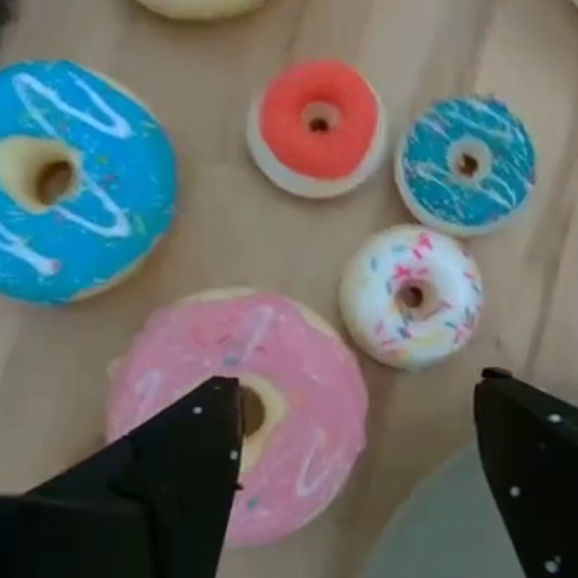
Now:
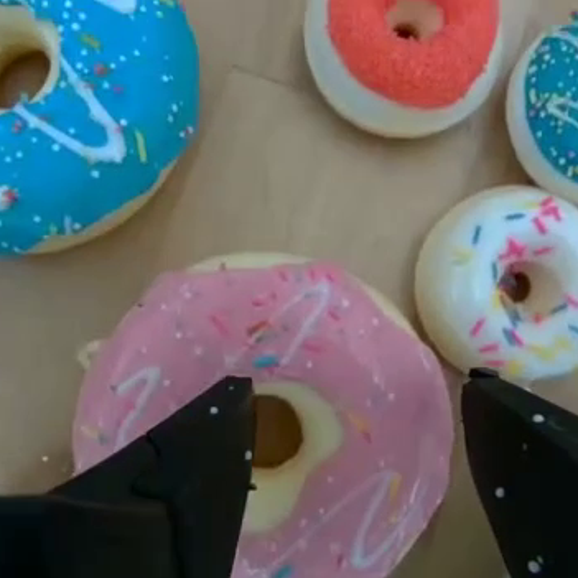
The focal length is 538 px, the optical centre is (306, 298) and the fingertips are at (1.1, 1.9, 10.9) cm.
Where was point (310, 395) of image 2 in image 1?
[264, 382]
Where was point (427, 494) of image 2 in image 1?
[348, 444]
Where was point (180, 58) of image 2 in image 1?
[162, 163]
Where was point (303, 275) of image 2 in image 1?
[253, 302]
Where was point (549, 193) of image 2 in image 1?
[427, 229]
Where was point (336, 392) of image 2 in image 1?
[280, 379]
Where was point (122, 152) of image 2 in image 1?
[127, 229]
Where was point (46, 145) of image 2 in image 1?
[77, 230]
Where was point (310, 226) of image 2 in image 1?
[262, 265]
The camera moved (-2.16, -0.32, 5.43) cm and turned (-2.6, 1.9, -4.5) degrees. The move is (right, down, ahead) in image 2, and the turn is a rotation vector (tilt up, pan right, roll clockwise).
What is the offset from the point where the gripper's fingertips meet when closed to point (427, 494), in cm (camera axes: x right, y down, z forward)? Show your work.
Same point in image 1: (348, 444)
Lens distortion: small
With the camera's turn undone = (348, 444) rotated by (2.6, -1.9, 4.5) degrees = (319, 420)
Shift in x = 319 - 427 = -108 px
Pixels from centre = 319 - 306 = 13 px
Depth = (focal length × move right - pixels from centre × move ahead) / shift = (538 × (-2.16) - 13 × 5.43) / (-108) = (-1162.08 - 70.59) / (-108) = -1232.67 / (-108) = 11.4 cm
Right of the camera = (x - centre x) × depth / focal length = (427 - 306) × 11.4 / 538 = 2.6 cm
Down from the camera = (y - centre y) × depth / focal length = (494 - 298) × 11.4 / 538 = 4.2 cm
Offset = (right, down, depth) - fingertips = (2.6, 4.2, 11.4) - (1.1, 1.9, 10.9) = (1.5, 2.3, 0.5) cm
Would closing now pinch that exact spot? no
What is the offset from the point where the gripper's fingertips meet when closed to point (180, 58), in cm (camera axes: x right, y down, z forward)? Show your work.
Same point in image 1: (162, 163)
Lens distortion: small
With the camera's turn undone = (162, 163) rotated by (2.6, -1.9, 4.5) degrees = (153, 123)
Shift in y = 123 - 58 = 65 px
Pixels from centre = 123 - 298 = -175 px
Depth = (focal length × move down - pixels from centre × move ahead) / shift = (538 × (-0.32) - (-175) × 5.43) / 65 = (-172.16 - (-950.25)) / 65 = 778.09 / 65 = 12.0 cm
Right of the camera = (x - centre x) × depth / focal length = (180 - 306) × 12.0 / 538 = -2.8 cm
Down from the camera = (y - centre y) × depth / focal length = (58 - 298) × 12.0 / 538 = -5.4 cm
Offset = (right, down, depth) - fingertips = (-2.8, -5.4, 12.0) - (1.1, 1.9, 10.9) = (-3.9, -7.3, 1.1) cm
Would closing now pinch that exact spot? no
